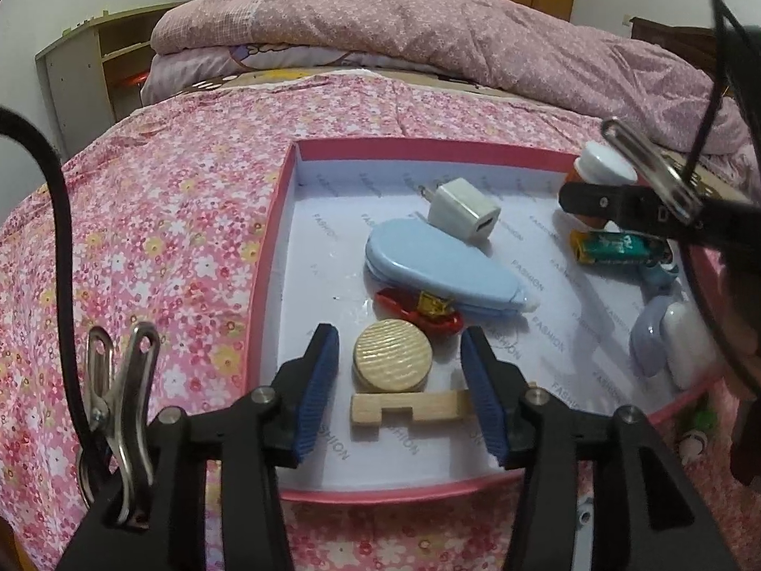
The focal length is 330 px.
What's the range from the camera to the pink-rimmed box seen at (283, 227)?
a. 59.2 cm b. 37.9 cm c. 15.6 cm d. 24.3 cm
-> c. 15.6 cm
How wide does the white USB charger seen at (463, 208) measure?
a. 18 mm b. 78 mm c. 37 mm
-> c. 37 mm
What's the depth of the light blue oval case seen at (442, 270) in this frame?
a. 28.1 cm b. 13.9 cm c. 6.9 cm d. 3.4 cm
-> b. 13.9 cm
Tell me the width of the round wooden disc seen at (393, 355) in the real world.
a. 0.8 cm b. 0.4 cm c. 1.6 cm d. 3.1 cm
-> d. 3.1 cm
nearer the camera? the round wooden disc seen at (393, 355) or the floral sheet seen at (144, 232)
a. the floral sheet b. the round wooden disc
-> b. the round wooden disc
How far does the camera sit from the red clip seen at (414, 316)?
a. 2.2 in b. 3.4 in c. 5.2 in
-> c. 5.2 in
